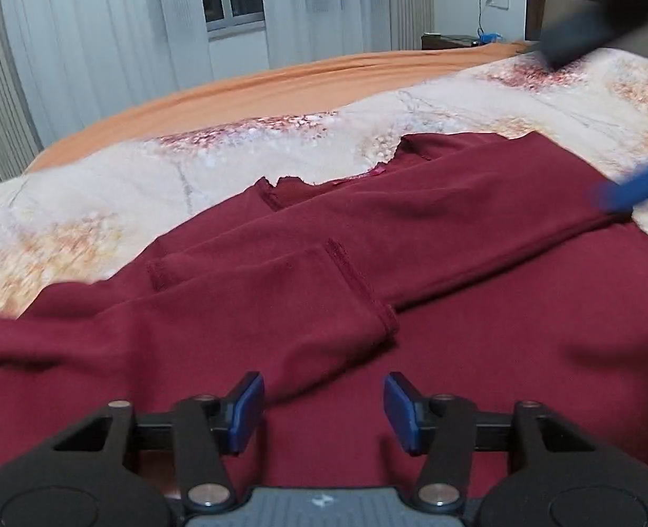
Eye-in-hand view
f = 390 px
additional distance the floral bed cover at pixel (56, 215) beyond the dark red sweater at pixel (505, 342): 11cm
closer one (the spot at (494, 64), the orange sheet at pixel (267, 83)): The spot at (494, 64)
the spot at (162, 210) camera range: 34cm
the spot at (428, 26) distance to camera: 234cm
the spot at (438, 358) depth: 21cm
closer: the spot at (374, 335) or the spot at (372, 199): The spot at (374, 335)
the spot at (616, 112) camera range: 48cm
